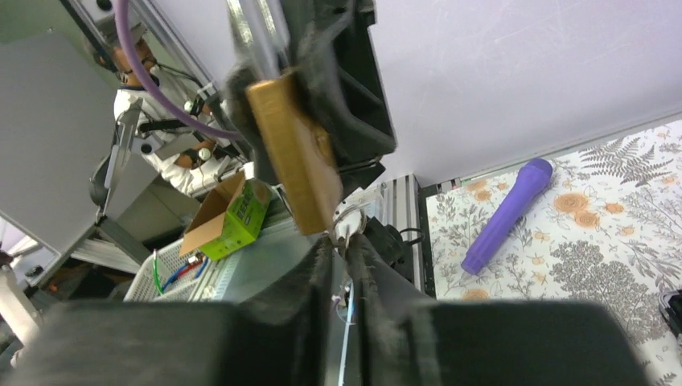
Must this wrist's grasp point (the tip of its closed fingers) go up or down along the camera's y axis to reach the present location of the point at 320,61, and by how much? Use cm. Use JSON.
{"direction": "up", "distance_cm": 5.9}

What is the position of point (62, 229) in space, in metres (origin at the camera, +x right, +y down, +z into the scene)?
(-1.465, 0.169, 1.787)

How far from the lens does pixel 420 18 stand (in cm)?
58.8

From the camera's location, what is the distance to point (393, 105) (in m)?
0.695

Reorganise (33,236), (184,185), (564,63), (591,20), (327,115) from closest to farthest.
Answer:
(327,115) → (591,20) → (564,63) → (184,185) → (33,236)

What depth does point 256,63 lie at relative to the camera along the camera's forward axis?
9.6cm

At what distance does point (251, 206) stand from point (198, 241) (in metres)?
0.161

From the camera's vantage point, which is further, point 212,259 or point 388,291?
point 212,259

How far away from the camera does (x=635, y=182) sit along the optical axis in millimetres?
507

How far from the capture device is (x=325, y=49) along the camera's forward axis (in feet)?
0.363

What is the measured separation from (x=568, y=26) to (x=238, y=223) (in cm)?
76.9

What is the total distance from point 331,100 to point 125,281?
9.623 feet

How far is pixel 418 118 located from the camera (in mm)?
706

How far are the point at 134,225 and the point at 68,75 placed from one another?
1066 mm

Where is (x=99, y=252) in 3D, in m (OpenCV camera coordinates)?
(-1.499, 0.337, 2.107)

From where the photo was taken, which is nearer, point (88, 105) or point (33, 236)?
point (33, 236)

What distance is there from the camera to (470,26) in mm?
588

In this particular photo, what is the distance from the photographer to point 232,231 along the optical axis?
856 mm

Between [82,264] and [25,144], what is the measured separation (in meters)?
0.949

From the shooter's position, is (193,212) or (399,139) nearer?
(399,139)

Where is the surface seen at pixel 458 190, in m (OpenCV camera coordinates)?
(0.223, -0.012, 0.677)

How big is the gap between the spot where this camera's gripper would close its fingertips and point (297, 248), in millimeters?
658

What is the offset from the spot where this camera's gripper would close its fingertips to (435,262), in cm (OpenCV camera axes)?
(15.2, 9.0, 42.7)

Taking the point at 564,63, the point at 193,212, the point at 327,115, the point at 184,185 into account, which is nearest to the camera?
the point at 327,115

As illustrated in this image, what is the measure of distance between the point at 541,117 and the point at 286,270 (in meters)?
0.603

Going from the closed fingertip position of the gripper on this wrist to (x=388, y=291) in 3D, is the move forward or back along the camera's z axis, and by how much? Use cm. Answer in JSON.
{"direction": "back", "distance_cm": 6.6}

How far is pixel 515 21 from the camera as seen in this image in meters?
0.575
